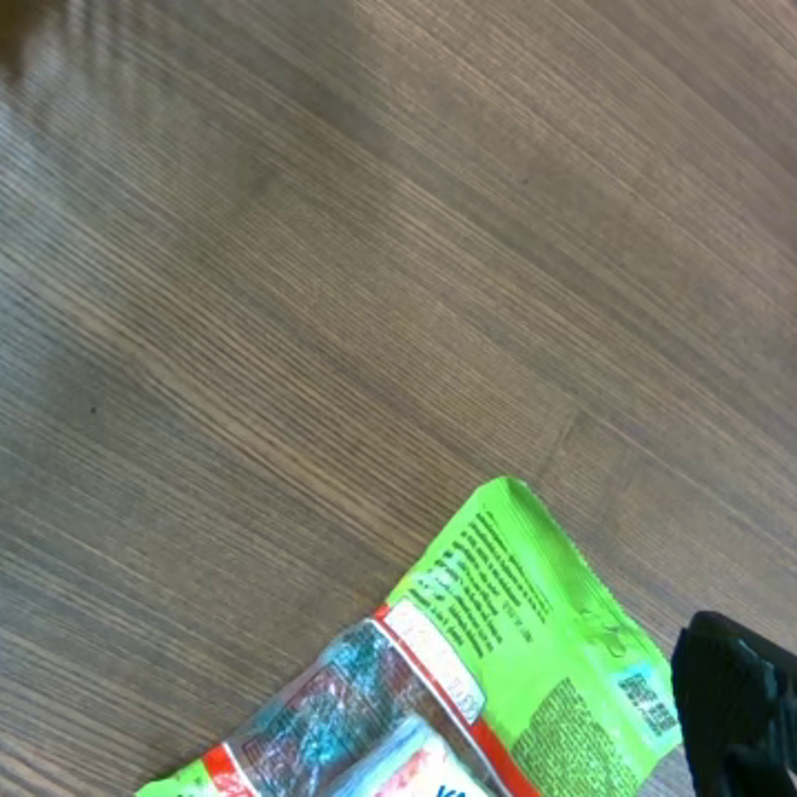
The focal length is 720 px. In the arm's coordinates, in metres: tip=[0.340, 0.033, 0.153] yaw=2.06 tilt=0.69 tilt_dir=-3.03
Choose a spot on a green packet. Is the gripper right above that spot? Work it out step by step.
Green packet: pixel (576, 740)
Where the gripper would land: (176, 575)
Offset right in the image: about 0.151 m
Offset up in the image: about -0.062 m
Image right, in the arm's axes = (cos(yaw), sin(yaw)) = (cos(2.06), sin(2.06)) = (-0.470, 0.883)
Image up, in the arm's axes = (-sin(yaw), cos(yaw)) = (-0.883, -0.470)
Move = offset right * image right + offset up * image up = 0.151 * (-0.470, 0.883) + (-0.062) * (-0.883, -0.470) = (-0.016, 0.162) m
Target = tip + move = (0.340, 0.033) + (-0.016, 0.162) = (0.324, 0.195) m
Distance to move = sqrt((-0.016)^2 + 0.162^2) = 0.163 m
Lined up (within 0.02 m)? 0.163 >= 0.02, so no
